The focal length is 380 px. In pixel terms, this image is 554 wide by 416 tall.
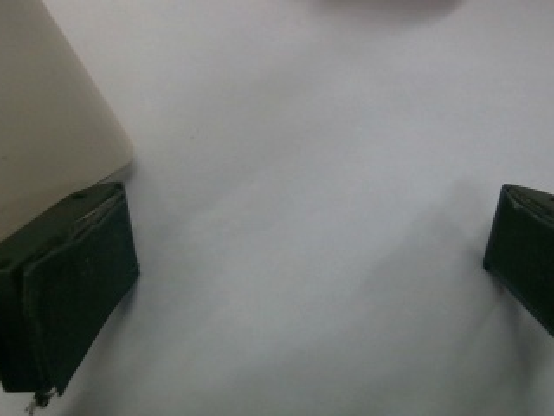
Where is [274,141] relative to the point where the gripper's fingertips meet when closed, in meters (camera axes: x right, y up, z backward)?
(-0.013, 0.022, -0.001)

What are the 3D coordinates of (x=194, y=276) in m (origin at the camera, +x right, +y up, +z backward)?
(-0.021, -0.017, -0.096)

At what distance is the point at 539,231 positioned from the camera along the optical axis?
2.64 inches

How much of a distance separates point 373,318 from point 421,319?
0.012m

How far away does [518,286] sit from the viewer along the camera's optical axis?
0.074 metres

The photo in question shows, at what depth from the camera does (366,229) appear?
0.332ft

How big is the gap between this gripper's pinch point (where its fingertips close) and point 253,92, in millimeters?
44

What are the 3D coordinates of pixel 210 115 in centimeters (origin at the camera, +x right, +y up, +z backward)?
(-2.0, 2.8, -11.6)

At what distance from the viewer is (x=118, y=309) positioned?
0.094 m

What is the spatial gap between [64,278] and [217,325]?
39mm

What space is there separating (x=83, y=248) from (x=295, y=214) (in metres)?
0.053

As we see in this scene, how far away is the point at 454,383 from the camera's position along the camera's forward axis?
0.284 ft

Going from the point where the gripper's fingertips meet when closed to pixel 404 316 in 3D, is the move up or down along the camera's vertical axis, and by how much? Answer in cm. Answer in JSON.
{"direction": "down", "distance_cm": 2.5}

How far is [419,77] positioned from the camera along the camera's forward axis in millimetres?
122

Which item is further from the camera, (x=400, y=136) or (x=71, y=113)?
(x=400, y=136)

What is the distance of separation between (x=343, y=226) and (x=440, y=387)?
0.147ft

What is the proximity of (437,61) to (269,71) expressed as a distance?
5.7 cm

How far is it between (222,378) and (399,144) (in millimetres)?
80

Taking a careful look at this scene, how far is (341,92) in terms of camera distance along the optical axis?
11.9 centimetres

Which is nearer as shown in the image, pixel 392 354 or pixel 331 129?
pixel 392 354

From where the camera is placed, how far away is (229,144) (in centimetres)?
11.2

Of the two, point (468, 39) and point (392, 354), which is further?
point (468, 39)

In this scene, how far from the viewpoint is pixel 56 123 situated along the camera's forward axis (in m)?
0.082

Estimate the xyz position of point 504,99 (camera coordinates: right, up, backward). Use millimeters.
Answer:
(74, 35, -119)

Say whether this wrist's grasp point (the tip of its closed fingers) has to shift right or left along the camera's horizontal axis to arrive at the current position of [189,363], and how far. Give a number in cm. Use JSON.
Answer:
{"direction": "left", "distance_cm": 3.3}
